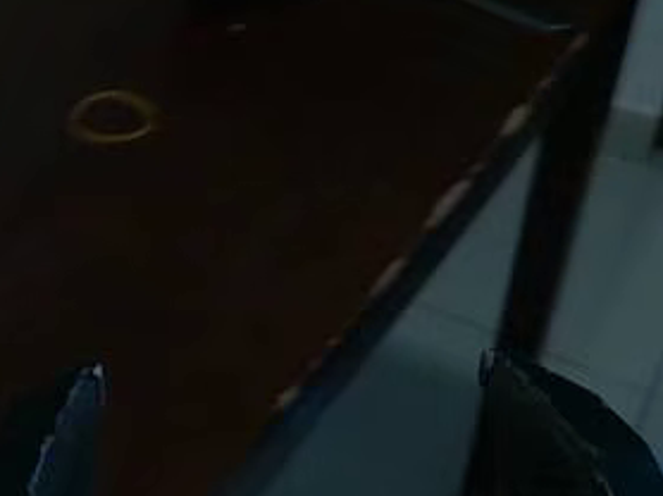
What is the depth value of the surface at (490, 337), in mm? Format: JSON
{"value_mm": 1277}

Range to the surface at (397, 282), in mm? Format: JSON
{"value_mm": 369}

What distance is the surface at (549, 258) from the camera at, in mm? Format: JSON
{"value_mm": 836}

